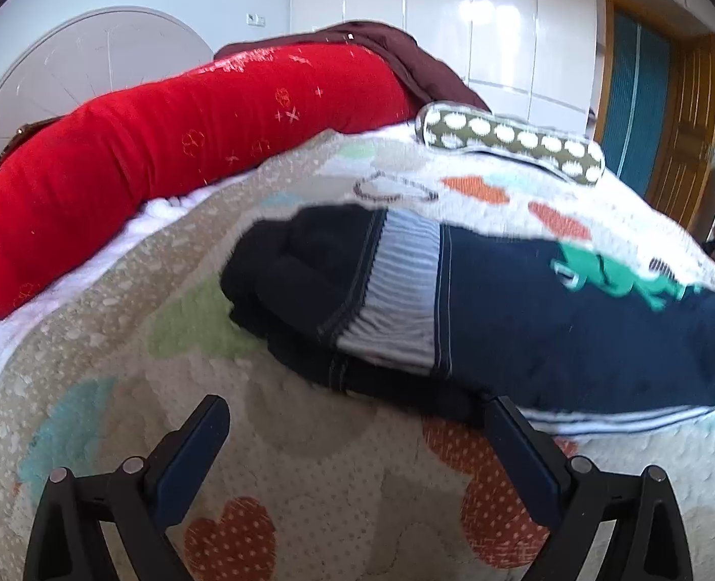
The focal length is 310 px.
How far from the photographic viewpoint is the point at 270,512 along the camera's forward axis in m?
0.10

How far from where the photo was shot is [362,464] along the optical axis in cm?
11.5

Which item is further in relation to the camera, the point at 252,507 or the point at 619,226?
the point at 619,226

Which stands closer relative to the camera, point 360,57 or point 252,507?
point 252,507

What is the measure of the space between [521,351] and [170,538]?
0.18 m

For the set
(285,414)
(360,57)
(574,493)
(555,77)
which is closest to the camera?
(574,493)

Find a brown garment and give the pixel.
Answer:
(400,53)

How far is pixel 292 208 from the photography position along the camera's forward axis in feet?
0.98

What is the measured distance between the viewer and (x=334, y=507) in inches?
3.92

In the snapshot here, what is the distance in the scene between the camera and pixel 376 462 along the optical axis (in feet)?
0.38

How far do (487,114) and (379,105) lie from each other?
0.854ft

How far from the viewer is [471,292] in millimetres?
167

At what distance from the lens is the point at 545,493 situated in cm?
5.8

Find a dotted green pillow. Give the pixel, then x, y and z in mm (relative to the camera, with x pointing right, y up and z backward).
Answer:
[512, 142], at (302, 295, -509)

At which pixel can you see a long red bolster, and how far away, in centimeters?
[167,154], 30.0 centimeters

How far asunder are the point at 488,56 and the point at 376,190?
6.077 ft

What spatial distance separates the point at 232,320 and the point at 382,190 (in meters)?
0.25

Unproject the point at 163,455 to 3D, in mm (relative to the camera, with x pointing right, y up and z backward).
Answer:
(-54, -45, -65)

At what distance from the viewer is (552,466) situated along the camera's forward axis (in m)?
0.06

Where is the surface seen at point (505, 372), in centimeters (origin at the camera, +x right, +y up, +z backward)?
(6.5, -3.5, -12.2)

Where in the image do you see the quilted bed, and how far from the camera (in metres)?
[309, 499], 0.102 metres
